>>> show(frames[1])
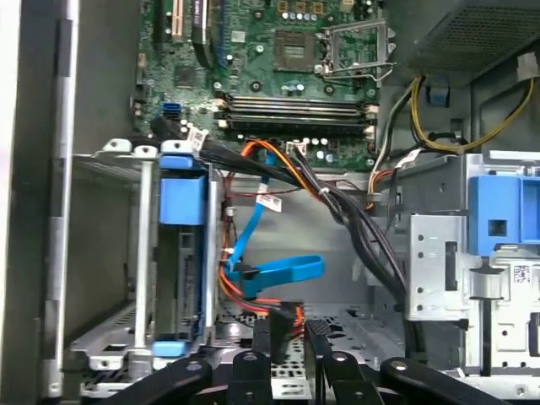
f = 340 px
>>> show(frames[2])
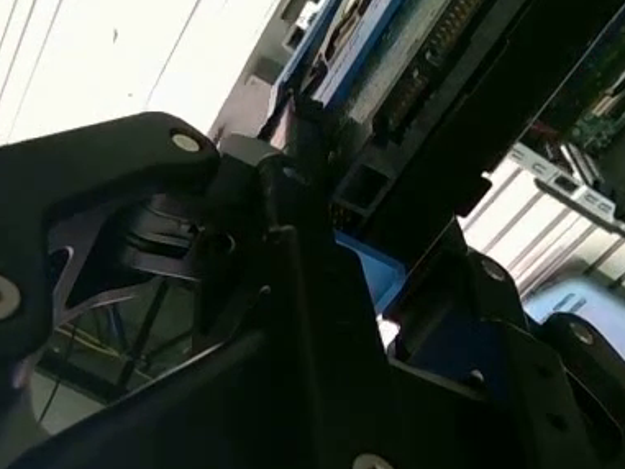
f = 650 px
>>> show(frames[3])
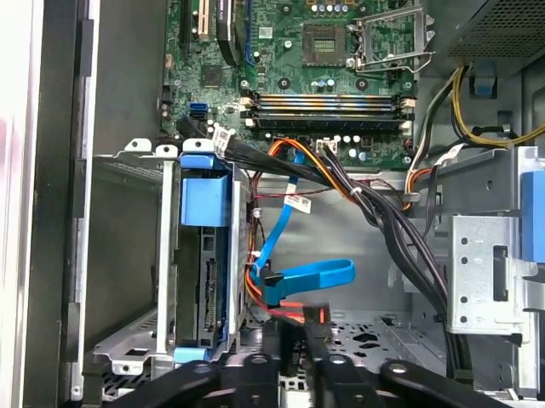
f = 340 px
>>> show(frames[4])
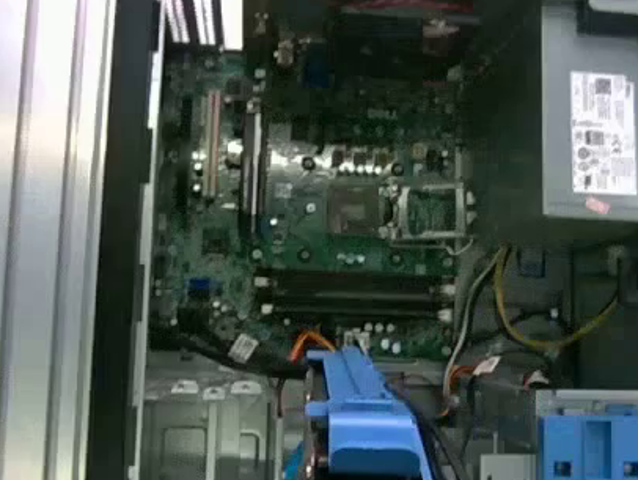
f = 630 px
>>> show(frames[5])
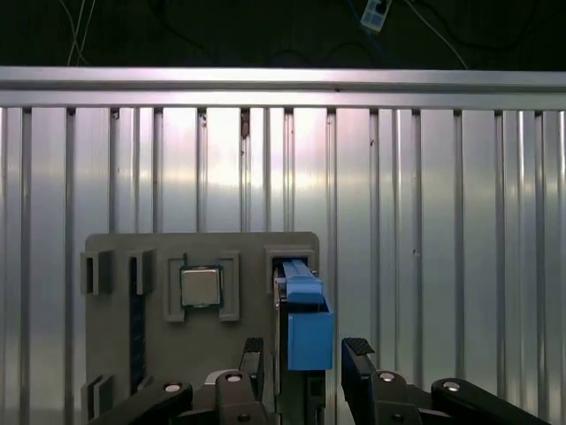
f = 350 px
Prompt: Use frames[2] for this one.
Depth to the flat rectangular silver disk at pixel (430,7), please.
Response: ~120 mm

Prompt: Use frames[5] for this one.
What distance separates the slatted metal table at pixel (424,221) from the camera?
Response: ~325 mm

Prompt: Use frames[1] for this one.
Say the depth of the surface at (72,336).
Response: ~218 mm

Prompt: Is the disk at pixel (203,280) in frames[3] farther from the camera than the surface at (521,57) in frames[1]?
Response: no

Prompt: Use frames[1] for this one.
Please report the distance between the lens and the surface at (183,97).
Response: ~334 mm

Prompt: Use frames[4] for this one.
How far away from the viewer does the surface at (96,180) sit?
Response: ~524 mm

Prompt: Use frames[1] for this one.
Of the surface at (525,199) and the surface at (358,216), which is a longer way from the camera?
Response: the surface at (358,216)

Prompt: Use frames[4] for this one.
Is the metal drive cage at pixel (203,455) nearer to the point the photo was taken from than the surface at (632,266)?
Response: no

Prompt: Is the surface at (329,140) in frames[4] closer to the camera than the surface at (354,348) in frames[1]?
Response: no

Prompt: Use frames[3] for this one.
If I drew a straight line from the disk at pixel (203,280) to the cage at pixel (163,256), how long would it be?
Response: ~27 mm

